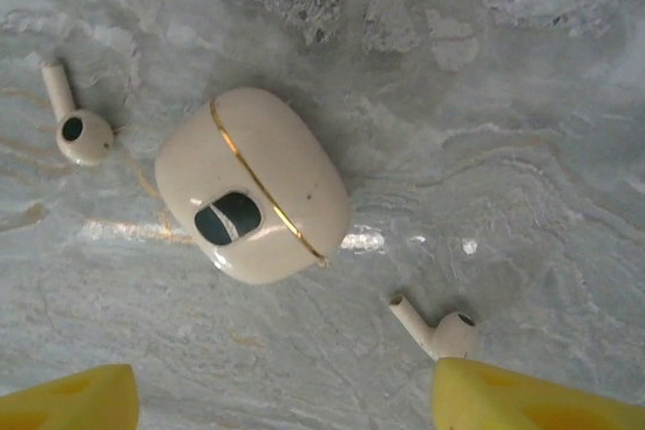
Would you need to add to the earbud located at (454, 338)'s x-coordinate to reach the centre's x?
No
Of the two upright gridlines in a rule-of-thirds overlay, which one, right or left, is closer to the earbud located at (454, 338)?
Right
